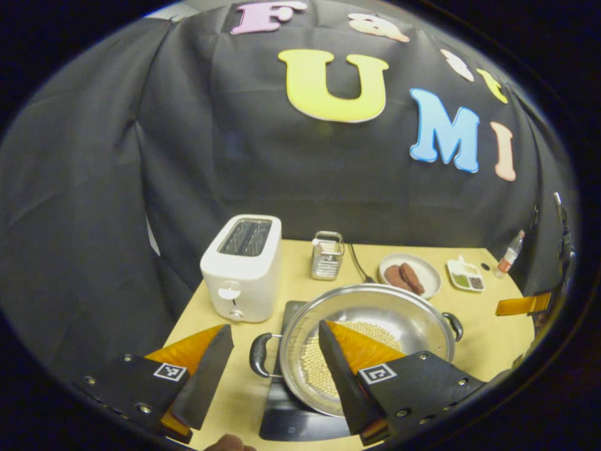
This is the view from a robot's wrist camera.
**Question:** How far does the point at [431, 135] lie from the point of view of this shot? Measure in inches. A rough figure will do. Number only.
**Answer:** 20

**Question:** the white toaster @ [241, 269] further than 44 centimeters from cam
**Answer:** No.

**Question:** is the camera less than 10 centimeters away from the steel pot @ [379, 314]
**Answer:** No.

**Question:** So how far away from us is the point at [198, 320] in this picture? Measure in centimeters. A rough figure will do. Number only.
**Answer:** 35

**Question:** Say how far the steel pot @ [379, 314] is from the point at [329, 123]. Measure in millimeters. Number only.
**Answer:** 557

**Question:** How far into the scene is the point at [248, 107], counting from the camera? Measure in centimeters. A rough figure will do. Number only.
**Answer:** 48

